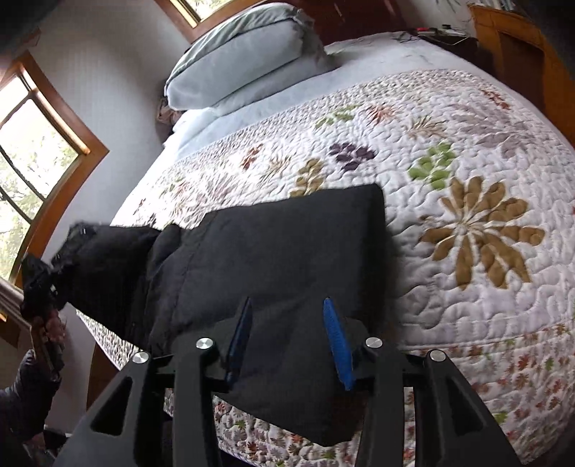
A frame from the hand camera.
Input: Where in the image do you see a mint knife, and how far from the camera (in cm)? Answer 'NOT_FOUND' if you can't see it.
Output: NOT_FOUND
Input: Guess how far the black pants at (273, 258) is from the lens. I need it in cm. Answer 'NOT_FOUND' if you can't see it.
Output: 18.8
Input: Point to a pale blue pillow, then give the depth in cm. Answer 'NOT_FOUND' if you can't see it.
Output: (244, 61), 64.7 centimetres
Input: Quick check: how far is point (179, 169) from point (421, 186), in cm?
Output: 84.1
